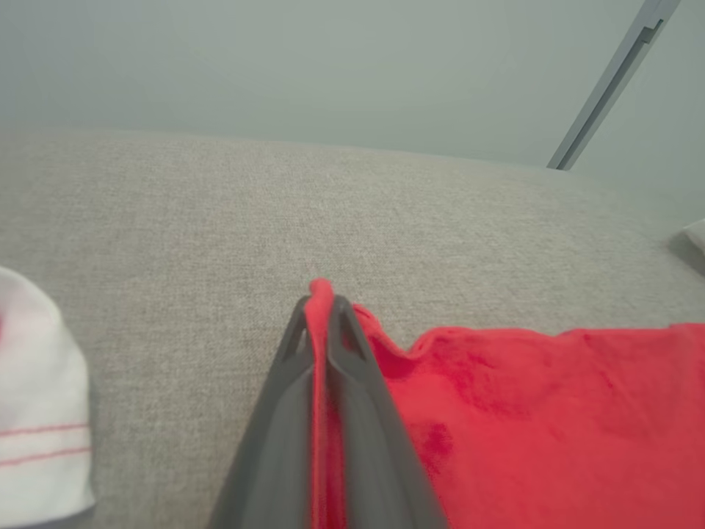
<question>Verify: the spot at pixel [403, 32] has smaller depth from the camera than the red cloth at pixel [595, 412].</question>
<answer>No.</answer>
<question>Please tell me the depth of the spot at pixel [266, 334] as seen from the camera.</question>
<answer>11.7 cm, roughly.</answer>
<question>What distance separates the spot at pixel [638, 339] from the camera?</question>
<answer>I'd say 14.3 cm.</answer>
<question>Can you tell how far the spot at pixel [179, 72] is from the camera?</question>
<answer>Around 43.1 cm.</answer>
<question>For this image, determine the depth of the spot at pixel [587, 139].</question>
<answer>Roughly 68.5 cm from the viewpoint.</answer>
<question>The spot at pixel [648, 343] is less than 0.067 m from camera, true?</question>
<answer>No.</answer>
